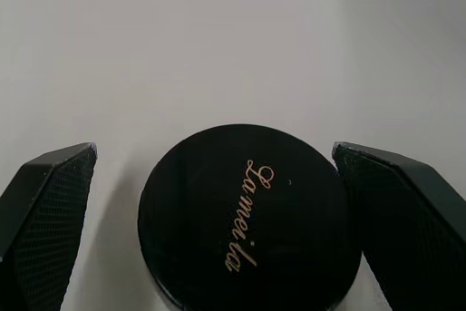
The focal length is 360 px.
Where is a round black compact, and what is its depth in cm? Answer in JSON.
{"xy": [251, 251], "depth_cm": 7.1}
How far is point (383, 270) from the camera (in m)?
0.073
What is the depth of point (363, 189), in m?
0.081
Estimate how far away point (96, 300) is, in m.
0.096
